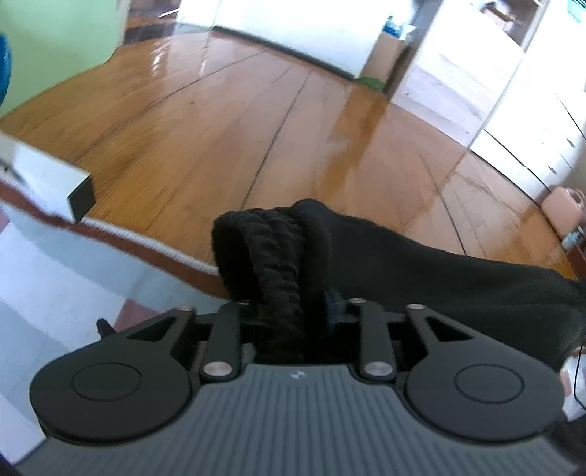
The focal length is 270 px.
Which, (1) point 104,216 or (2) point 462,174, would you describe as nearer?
(1) point 104,216

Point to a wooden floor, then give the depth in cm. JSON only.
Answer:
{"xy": [256, 128], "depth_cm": 40.1}

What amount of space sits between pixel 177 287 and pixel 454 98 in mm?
1254

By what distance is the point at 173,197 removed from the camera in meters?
0.25

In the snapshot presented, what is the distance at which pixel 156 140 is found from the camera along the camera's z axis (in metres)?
0.30

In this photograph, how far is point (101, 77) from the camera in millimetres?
379

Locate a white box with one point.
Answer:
(47,183)

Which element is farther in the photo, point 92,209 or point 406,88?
point 406,88

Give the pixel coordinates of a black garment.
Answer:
(271, 252)

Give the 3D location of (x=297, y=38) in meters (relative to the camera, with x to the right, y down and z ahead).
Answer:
(0.006, -0.836, 0.960)

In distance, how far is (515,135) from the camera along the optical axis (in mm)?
965

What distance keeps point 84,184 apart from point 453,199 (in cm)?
61.9

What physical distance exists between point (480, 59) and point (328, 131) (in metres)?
0.95

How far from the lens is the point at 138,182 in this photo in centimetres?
24.3

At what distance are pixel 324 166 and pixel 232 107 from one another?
198 millimetres

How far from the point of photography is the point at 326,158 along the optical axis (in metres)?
0.41

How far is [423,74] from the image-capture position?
2.981 feet

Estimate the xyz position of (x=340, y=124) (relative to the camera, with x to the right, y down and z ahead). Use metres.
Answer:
(0.095, -0.233, 0.552)

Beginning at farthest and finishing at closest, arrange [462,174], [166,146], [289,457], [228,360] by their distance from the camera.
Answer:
1. [462,174]
2. [166,146]
3. [228,360]
4. [289,457]

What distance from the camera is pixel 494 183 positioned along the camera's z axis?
85.7 cm
